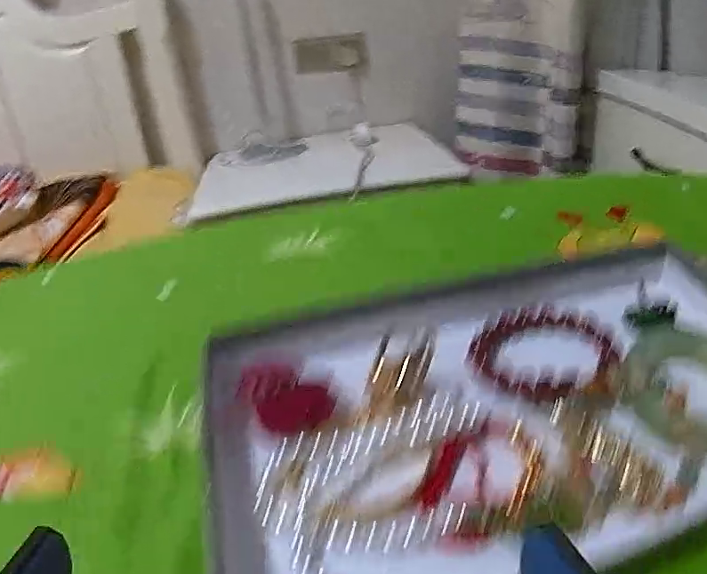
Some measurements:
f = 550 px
If I'm looking through this camera, how far away is the spot at pixel (393,309)?
a. 5.5 inches
b. 7.9 inches
c. 11.4 inches
d. 3.8 inches
Answer: c. 11.4 inches
How far is the spot at pixel (54,59) to the spot at pixel (267,516)?
a. 80.9 inches
b. 51.2 inches
Answer: b. 51.2 inches
The spot at pixel (54,59) is how far from the camera?
a. 43.4 inches
b. 25.0 inches
Answer: a. 43.4 inches
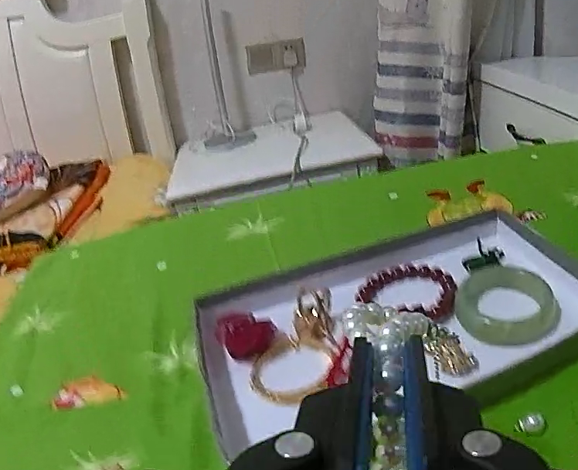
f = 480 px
If I'm looking through this camera, how far away is the spot at pixel (472,176)?
a. 34.3 inches
b. 83.0 inches
c. 53.4 inches
d. 22.1 inches
Answer: d. 22.1 inches
How far is the spot at pixel (221,85) to the spot at pixel (20,318)?
a. 40.0 inches
b. 19.9 inches
Answer: a. 40.0 inches
The spot at pixel (264,212) is how far from the camera?
a. 22.5 inches
b. 15.5 inches
Answer: a. 22.5 inches
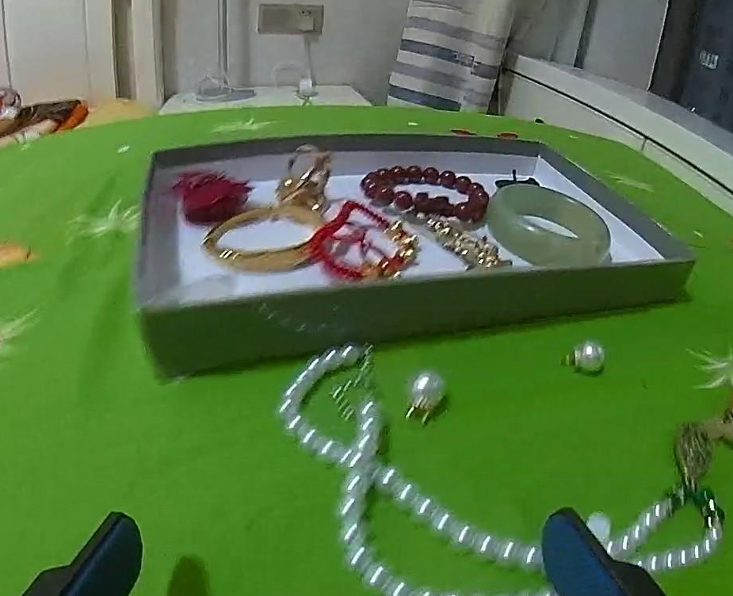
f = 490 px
If I'm looking through this camera, how far away is the spot at pixel (241,113)?
a. 18.5 inches
b. 37.4 inches
c. 9.1 inches
Answer: a. 18.5 inches
How far is the spot at pixel (273,559) to the spot at pixel (266,128)?
a. 15.3 inches
b. 9.3 inches
Answer: a. 15.3 inches
The spot at pixel (569,280) is how far from the camera?
a. 1.9 inches
b. 8.4 inches
c. 4.0 inches
Answer: b. 8.4 inches
